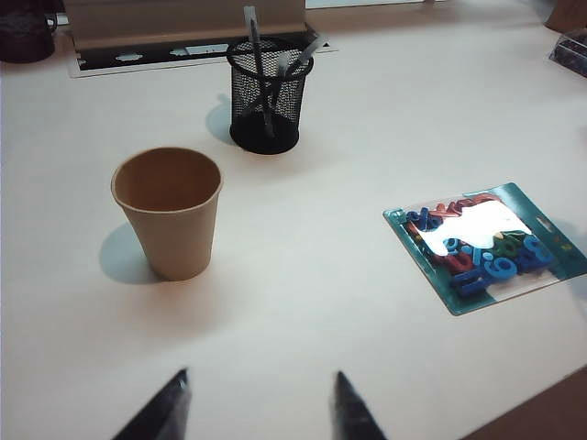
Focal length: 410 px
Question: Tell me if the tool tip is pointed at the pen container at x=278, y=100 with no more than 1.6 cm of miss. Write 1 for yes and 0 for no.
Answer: 0

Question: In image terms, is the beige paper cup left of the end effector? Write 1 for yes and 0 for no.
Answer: 1

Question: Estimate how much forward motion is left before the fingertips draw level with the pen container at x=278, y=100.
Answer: Estimated 38 cm.

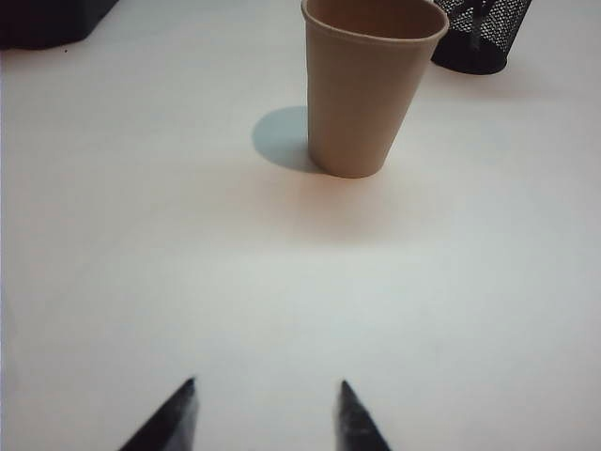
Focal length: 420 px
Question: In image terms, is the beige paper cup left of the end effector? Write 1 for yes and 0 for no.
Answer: 0

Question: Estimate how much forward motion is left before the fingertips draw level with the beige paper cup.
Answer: Estimated 15 cm.

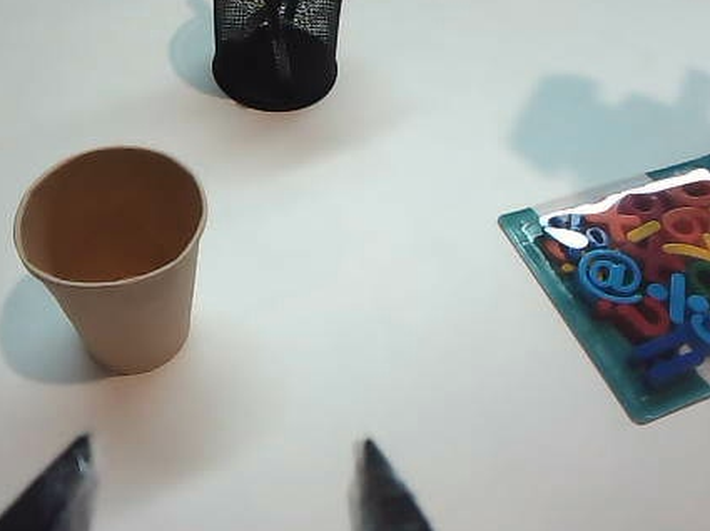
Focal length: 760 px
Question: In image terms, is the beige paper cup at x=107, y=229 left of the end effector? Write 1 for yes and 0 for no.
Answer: 1

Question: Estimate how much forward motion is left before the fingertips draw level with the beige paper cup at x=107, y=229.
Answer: Estimated 24 cm.

